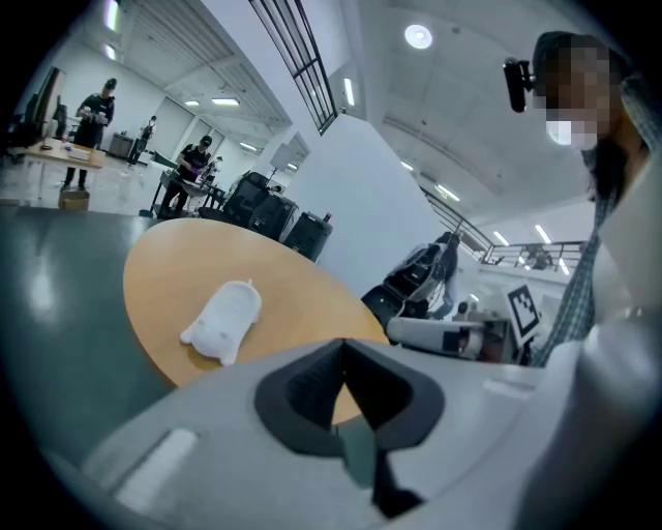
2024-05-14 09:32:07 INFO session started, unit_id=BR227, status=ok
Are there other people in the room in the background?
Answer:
Yes, a few people are standing in the background.
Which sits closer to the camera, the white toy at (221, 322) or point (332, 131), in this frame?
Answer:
The white toy at (221, 322).
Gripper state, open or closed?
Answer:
Looks partly open.
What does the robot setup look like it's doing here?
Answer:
It looks like a gripper is being brought toward a white object on a round table, probably to pick it up.
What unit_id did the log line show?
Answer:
The log line shows unit_id BR227.
